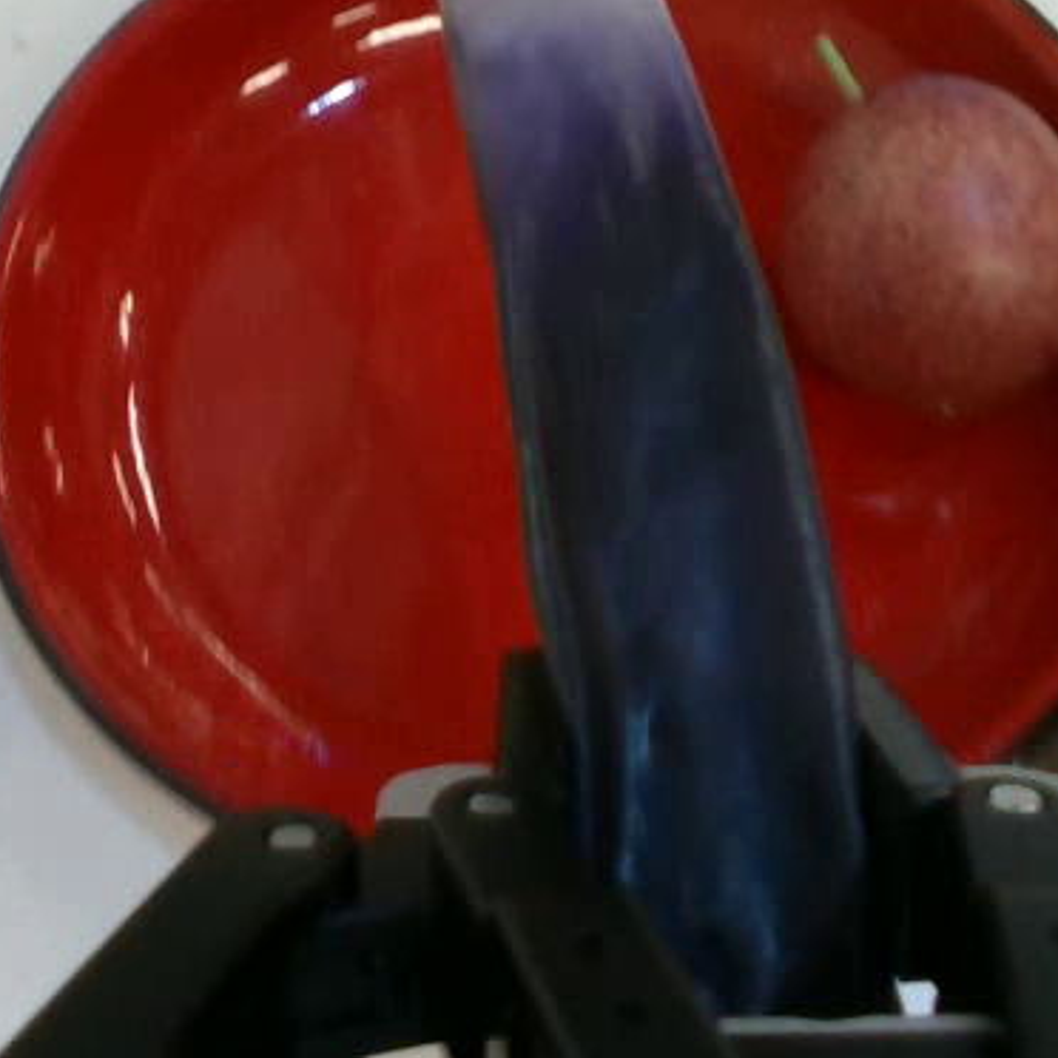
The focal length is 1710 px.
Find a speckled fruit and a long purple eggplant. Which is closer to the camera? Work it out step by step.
Speckled fruit: pixel (939, 248), depth ~ 31.6 cm
Long purple eggplant: pixel (675, 527), depth ~ 15.3 cm
Comparison: 15.3 < 31.6
Closer to the camera: long purple eggplant
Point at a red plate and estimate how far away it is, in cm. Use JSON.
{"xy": [240, 462], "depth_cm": 37.4}
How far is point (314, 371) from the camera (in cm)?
38.1
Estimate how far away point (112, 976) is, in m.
0.113
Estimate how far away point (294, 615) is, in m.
0.358
